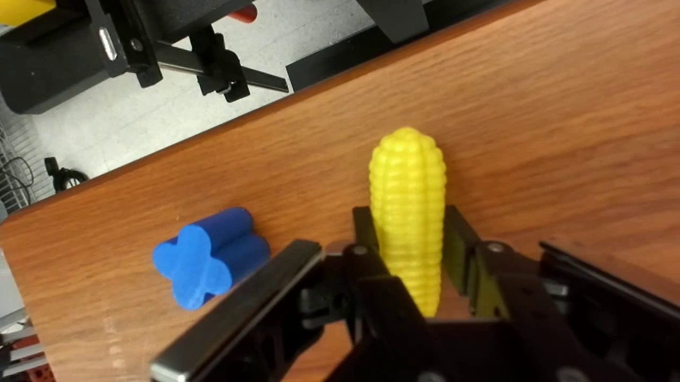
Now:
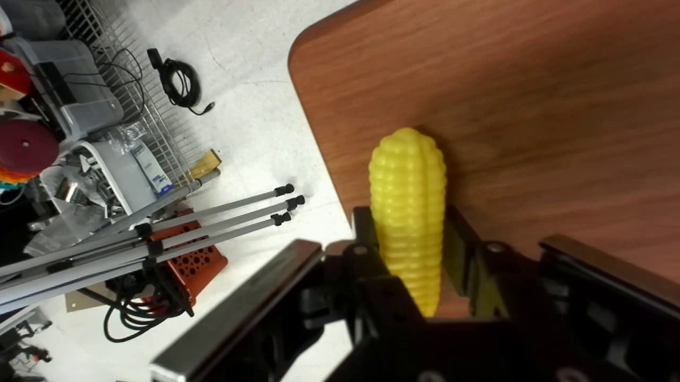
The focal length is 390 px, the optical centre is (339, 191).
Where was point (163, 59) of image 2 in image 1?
[60, 167]
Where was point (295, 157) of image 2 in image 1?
hidden
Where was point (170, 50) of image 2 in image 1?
[68, 159]
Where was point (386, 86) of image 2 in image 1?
[52, 248]
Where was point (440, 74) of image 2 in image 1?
[76, 244]
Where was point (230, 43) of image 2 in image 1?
[125, 157]
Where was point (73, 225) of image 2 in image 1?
out of view
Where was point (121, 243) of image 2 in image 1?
out of view
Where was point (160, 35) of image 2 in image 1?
[60, 146]
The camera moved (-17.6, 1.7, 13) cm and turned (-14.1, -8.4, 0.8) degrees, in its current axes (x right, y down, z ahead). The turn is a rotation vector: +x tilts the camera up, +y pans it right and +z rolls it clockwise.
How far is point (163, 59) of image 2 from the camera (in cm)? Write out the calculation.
Same point in image 1: (60, 167)
Lens distortion: small
Corrected for the turn = (60, 167) rotated by (14.1, 8.4, -0.8) degrees = (128, 77)
Parallax in x = 128 - 163 = -35 px
Pixels from centre = 128 - 339 = -211 px
Depth = (focal length * move right - pixels from centre * move ahead) / parallax = (390 * (-17.6) - (-211) * 13) / (-35) = (-6864 - (-2743)) / (-35) = -4121 / (-35) = 117.7 cm
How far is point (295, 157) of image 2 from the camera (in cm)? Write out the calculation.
Same point in image 1: hidden, so can't triangulate
Depth ≈ 113.1 cm
